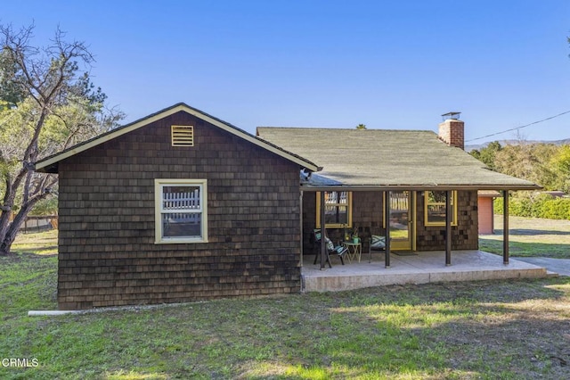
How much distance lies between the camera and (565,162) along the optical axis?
95.2 feet

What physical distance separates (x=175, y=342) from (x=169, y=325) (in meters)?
0.74

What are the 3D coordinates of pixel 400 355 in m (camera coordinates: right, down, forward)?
(1.35, 1.93, 4.33)

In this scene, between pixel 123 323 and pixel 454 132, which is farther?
pixel 454 132

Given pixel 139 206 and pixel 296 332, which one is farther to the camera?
pixel 139 206

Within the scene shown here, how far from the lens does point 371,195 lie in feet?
32.9

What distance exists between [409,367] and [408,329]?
4.00ft

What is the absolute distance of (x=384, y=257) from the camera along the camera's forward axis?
960 cm

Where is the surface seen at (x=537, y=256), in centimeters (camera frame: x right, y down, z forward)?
(755, 198, 1109)

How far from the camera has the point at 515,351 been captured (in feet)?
14.6

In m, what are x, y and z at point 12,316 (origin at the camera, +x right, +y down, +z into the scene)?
(-4.55, 2.10, 6.18)

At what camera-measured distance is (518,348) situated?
4.55 meters

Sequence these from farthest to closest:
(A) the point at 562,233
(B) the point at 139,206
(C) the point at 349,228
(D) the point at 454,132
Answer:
1. (A) the point at 562,233
2. (D) the point at 454,132
3. (C) the point at 349,228
4. (B) the point at 139,206

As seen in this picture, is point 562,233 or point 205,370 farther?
point 562,233

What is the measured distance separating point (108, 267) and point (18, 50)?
9810mm

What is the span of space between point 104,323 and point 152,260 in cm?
136

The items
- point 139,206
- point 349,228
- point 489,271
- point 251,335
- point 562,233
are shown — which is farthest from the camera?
point 562,233

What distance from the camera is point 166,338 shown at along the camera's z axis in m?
4.98

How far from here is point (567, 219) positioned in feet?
78.7

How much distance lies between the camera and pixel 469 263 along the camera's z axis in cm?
870

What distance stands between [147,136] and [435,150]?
8373mm

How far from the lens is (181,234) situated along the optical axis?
689 cm

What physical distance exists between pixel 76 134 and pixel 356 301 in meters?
13.1
